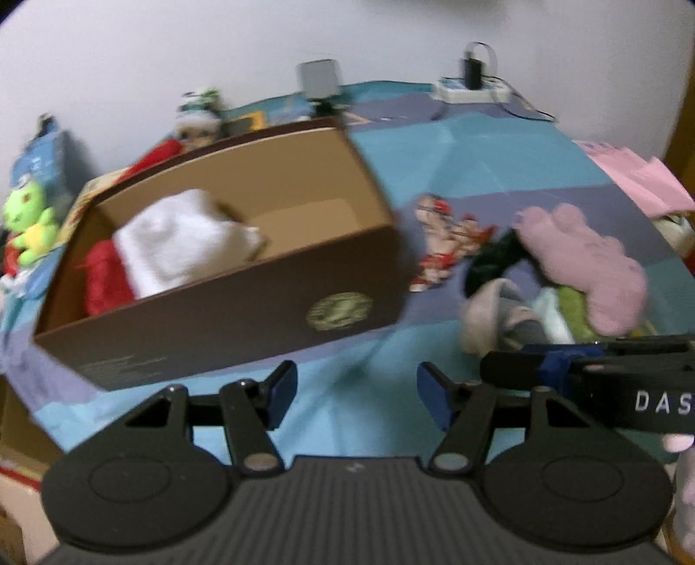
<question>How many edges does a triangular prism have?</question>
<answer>Nine edges</answer>
<question>Which one's further back, the blue bedspread at (478, 147) or the spot at (517, 73)?</question>
<answer>The farther one is the spot at (517, 73).</answer>
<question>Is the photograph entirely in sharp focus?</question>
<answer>No, much of the scene appears soft and slightly blurred.</answer>
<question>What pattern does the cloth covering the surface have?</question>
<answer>The cloth has broad stripes in shades of blue, teal and greyish purple.</answer>
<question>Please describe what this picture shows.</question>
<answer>A black robotic gripper is positioned over a striped cloth surface holding an open brown box with white and red items inside, with a group of soft toys to the right and further objects around the edges.</answer>
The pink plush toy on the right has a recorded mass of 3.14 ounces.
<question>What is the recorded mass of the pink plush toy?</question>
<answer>The recorded mass of the pink plush toy is 3.14 ounces.</answer>
